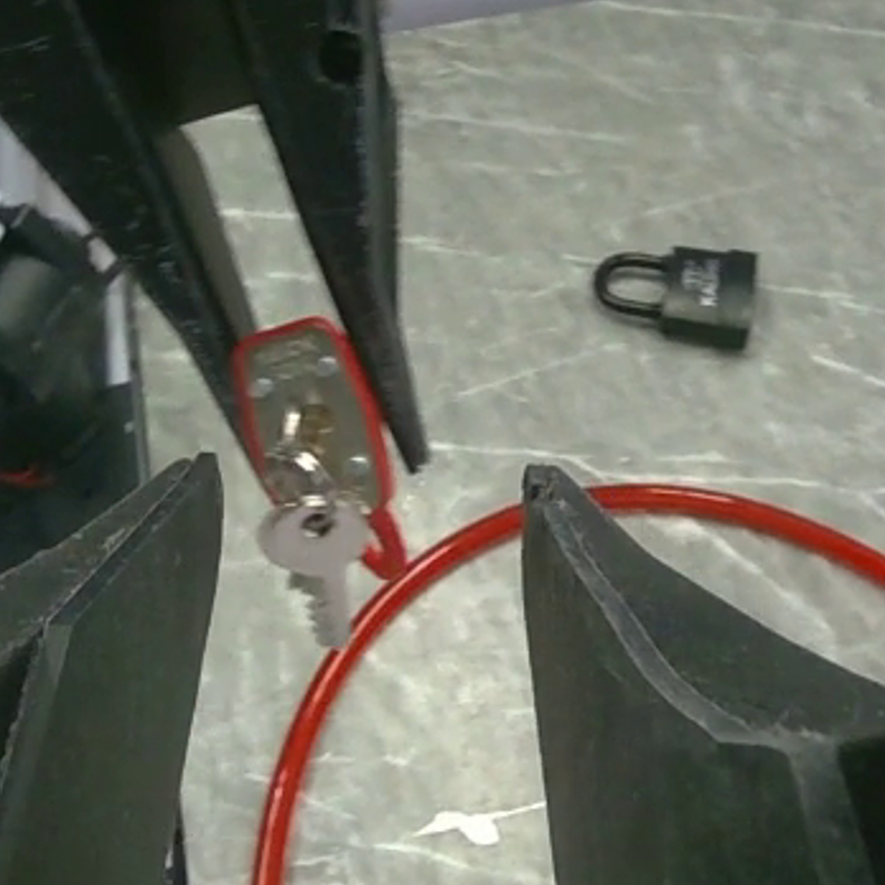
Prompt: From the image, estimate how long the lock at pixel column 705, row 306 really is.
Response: I'd put the lock at pixel column 705, row 306 at 86 millimeters.

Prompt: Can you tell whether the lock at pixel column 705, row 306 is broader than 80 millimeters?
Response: No

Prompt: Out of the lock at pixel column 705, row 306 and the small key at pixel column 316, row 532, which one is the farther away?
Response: The lock is the farther one.

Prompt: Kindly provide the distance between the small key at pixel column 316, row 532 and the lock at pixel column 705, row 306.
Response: 466 millimeters

